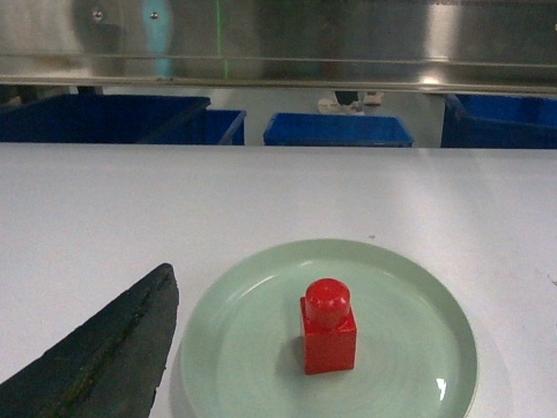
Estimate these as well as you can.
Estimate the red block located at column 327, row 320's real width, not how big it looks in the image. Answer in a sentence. From the image, the width of the red block located at column 327, row 320 is estimated at 3 cm.
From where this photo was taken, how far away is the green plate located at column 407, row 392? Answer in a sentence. The green plate located at column 407, row 392 appears at a camera distance of 28 cm.
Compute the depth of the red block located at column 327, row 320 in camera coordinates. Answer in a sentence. In camera coordinates, the red block located at column 327, row 320 has a depth of 27 cm.
